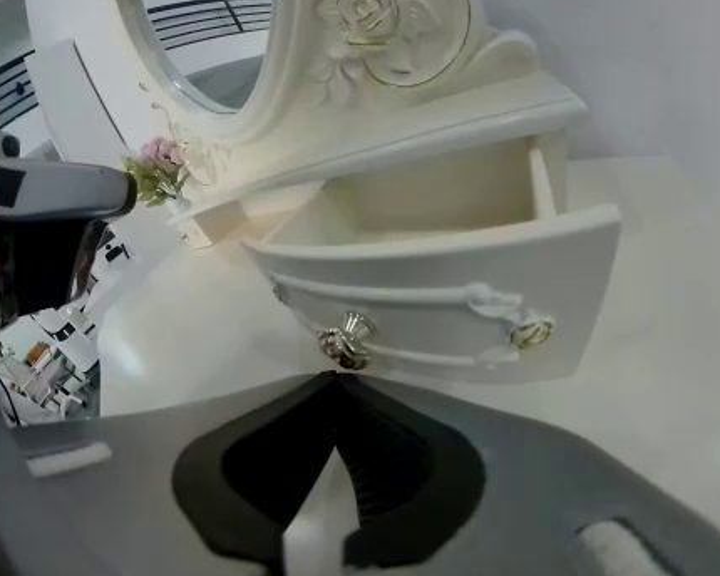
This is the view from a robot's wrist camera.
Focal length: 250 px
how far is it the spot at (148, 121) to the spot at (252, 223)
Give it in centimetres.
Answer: Just about 44.9 cm.
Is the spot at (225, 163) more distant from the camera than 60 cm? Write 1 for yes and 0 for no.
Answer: 0
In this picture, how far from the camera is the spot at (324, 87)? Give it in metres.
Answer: 0.230 m from the camera.
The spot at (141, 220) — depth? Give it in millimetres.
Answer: The spot at (141, 220) sits about 888 mm away.
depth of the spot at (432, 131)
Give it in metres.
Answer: The camera is 0.105 m from the spot at (432, 131).
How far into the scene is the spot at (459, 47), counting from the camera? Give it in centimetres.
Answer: It's 14.4 cm away.
